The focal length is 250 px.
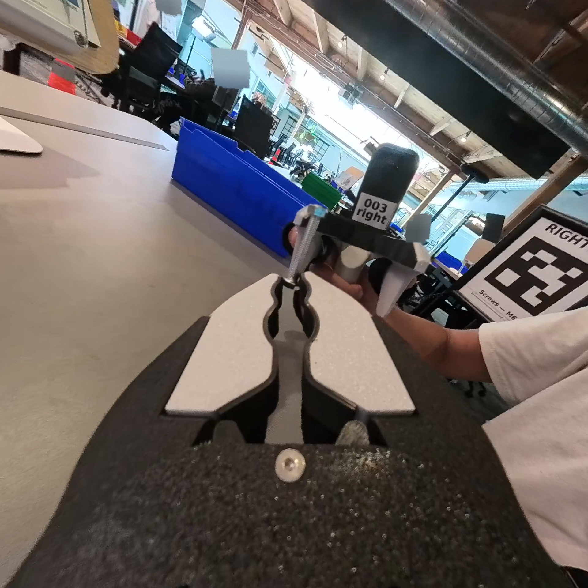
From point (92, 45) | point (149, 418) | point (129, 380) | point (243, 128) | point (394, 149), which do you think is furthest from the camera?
point (243, 128)

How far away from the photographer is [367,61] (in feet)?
16.310

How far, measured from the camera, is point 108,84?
2.227 metres

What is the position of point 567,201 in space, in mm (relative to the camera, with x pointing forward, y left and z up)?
(3982, -4407, 1486)

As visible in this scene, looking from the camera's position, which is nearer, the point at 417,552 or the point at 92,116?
the point at 417,552

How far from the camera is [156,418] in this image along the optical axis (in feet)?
0.200

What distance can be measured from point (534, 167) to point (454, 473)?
16.563ft

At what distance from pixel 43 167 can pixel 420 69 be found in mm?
4539

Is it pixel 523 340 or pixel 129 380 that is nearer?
pixel 129 380

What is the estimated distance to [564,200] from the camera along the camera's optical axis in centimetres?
402.5

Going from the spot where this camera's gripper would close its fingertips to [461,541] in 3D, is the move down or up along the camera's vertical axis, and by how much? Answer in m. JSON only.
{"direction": "down", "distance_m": 0.050}

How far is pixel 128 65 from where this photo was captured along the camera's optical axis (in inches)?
82.44

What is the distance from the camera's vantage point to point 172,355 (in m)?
0.078

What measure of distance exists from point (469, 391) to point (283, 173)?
2820mm

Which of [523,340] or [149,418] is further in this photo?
[523,340]

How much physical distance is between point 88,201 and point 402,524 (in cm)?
37.0

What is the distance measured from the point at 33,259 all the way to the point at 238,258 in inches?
8.63

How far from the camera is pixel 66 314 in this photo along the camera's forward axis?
168 millimetres

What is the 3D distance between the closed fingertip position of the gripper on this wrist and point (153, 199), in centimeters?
32.7

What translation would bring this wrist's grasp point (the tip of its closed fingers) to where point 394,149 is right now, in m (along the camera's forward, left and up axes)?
(0.087, -0.095, 0.125)

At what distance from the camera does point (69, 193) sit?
0.267m

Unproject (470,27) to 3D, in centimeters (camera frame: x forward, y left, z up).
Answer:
(261.8, -187.7, 282.5)

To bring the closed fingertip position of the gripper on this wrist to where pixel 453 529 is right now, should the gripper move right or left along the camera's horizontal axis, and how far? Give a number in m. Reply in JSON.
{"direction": "right", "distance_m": 0.028}

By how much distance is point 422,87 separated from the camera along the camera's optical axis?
3.384 meters

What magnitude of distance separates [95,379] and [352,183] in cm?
261.3

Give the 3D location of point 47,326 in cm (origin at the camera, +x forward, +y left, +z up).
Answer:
(15.6, 15.6, -2.0)

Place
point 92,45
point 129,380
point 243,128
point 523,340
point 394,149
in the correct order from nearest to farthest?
point 129,380 < point 394,149 < point 92,45 < point 523,340 < point 243,128
